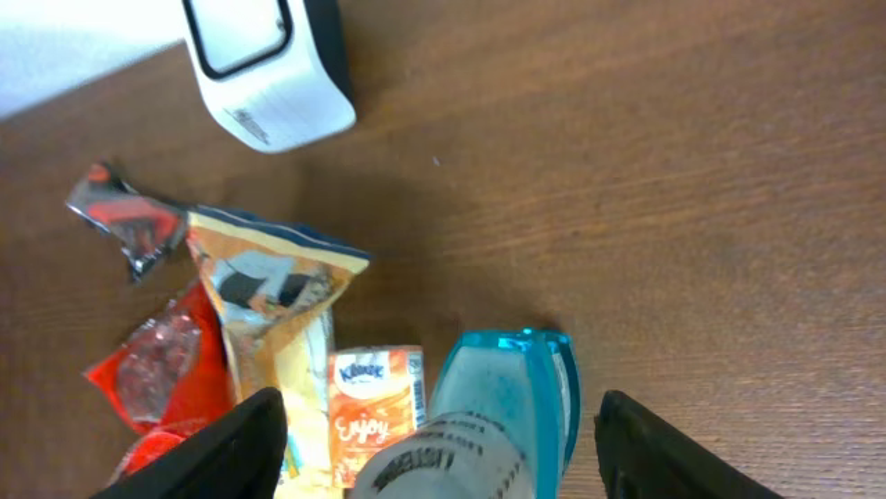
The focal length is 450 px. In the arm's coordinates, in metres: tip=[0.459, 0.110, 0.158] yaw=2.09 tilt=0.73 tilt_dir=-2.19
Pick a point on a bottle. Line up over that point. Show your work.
Bottle: pixel (490, 449)
Where the gripper would land: (444, 410)
Offset right in the picture ≈ 0.010 m
Offset up in the picture ≈ -0.007 m
Picture right, in the arm's axes = (cos(yaw), sin(yaw)) = (cos(2.09), sin(2.09)) = (-0.496, 0.868)
Picture up, in the arm's axes = (-sin(yaw), cos(yaw)) = (-0.868, -0.496)
Move = offset right × picture right + offset up × picture up = 0.010 × (-0.496, 0.868) + (-0.007) × (-0.868, -0.496) = (0.001, 0.012) m
Target = tip + move = (0.459, 0.110) + (0.001, 0.012) = (0.460, 0.122) m
Length of the move = √(0.001² + 0.012²) = 0.012 m
Lined up before moving (within 0.02 m)? 0.012 < 0.02, so yes
